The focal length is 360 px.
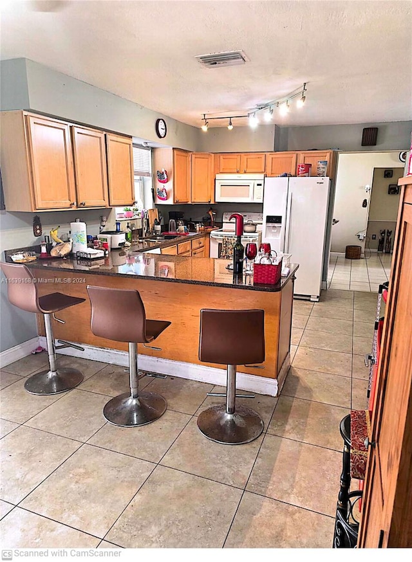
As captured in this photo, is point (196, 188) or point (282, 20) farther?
point (196, 188)

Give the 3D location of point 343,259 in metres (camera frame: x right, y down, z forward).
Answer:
(3.33, -0.52, 8.75)

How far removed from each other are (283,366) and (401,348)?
2.42 m

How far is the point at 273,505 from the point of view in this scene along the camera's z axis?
1868mm

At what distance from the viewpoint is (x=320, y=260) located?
5262 millimetres

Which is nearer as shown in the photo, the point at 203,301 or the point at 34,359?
the point at 203,301

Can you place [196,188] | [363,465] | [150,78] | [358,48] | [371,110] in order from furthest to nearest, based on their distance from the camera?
[196,188] → [371,110] → [150,78] → [358,48] → [363,465]

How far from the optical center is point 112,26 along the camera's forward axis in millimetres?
2242

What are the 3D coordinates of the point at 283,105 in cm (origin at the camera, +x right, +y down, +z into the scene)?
(89, -203, 416)

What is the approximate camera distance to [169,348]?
10.4 ft

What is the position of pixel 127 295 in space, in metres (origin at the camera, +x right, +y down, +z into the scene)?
(-0.48, 0.09, 2.23)

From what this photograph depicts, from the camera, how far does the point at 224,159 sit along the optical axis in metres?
5.89

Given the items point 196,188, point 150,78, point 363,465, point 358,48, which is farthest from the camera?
point 196,188

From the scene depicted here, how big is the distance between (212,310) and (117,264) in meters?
1.42

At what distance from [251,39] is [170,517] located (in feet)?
9.63

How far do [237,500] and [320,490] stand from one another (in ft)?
1.53

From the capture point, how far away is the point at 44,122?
3.06m

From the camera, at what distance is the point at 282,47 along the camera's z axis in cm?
258

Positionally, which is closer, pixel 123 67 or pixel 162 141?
pixel 123 67

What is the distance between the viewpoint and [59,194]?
3273mm

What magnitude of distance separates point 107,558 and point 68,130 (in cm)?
345

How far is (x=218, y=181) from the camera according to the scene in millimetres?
5922

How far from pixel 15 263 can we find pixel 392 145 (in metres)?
5.22
